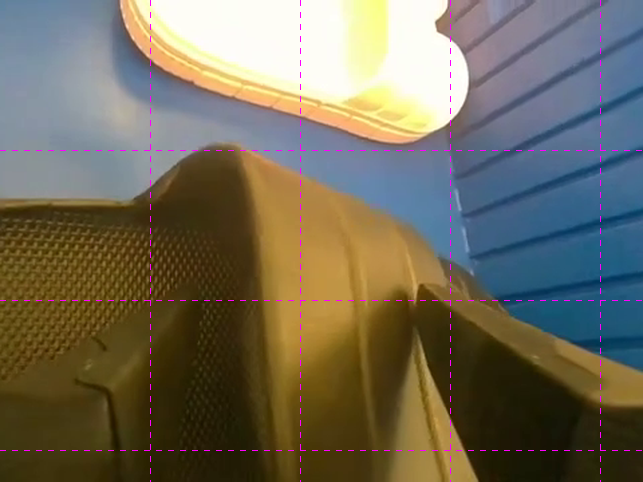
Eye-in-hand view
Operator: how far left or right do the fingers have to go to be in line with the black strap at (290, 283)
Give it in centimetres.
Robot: 0.5 centimeters left
